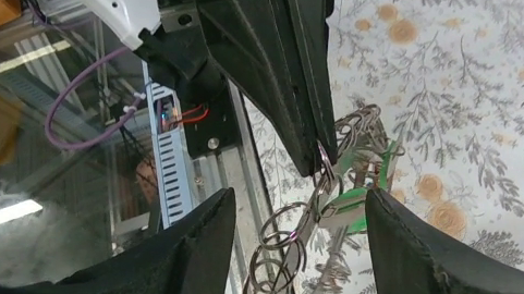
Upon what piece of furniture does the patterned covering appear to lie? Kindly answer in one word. Table
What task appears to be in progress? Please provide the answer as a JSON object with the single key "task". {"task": "manipulating a looped strand with a gripper"}
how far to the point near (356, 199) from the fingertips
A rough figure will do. approximately 2 centimetres
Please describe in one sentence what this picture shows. The picture shows dark gripper fingers around a looped, grey-brown strand with a bright green part, above a pale floral-patterned covering, with a metal rail, a purple cable and other dark equipment to the left.
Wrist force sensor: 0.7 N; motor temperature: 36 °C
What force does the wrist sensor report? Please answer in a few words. 0.7 N
